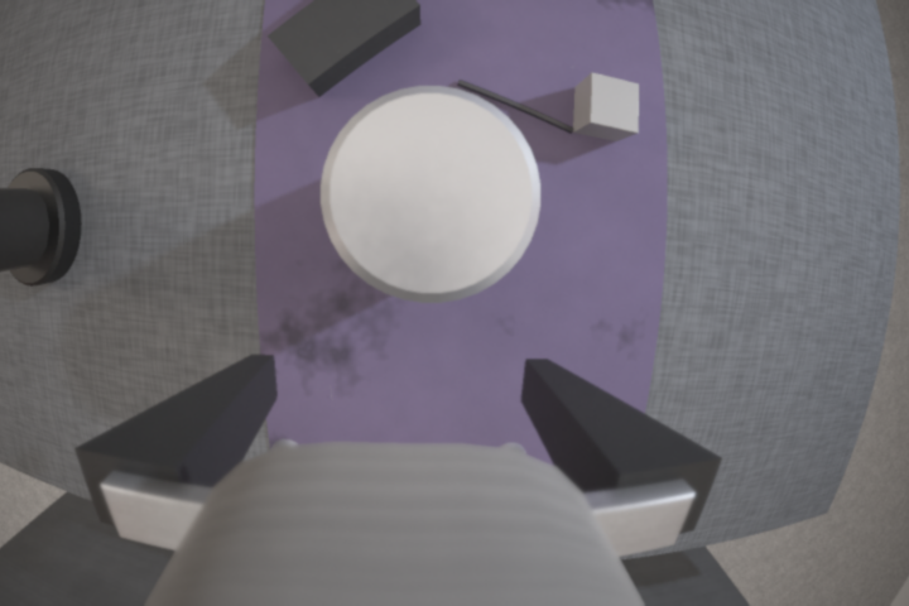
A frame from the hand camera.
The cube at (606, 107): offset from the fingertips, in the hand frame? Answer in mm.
right by 110, up by 112 and forward by 88
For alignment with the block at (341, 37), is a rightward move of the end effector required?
no
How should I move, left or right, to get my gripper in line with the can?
right
